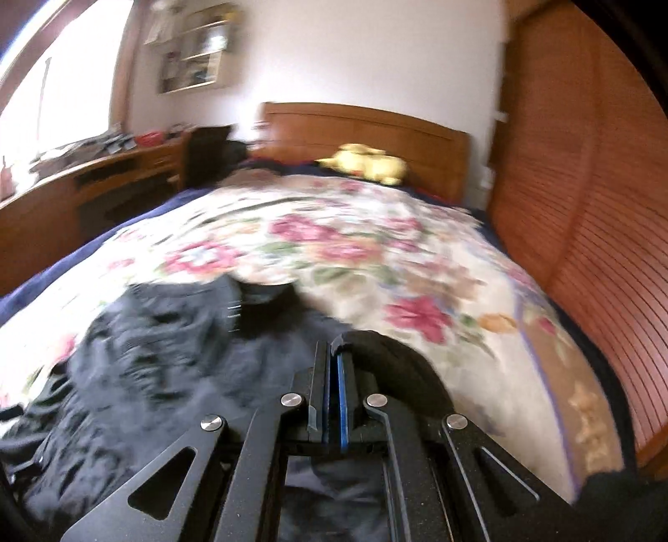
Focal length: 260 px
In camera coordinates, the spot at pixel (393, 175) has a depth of 1.3m.
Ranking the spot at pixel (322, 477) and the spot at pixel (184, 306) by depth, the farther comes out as the spot at pixel (184, 306).
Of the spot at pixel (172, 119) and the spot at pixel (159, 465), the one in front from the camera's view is the spot at pixel (159, 465).
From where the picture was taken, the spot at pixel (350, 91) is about 1.3m away.
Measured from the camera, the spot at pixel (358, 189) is 1.3m away.
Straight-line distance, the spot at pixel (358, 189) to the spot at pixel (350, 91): 0.8m.
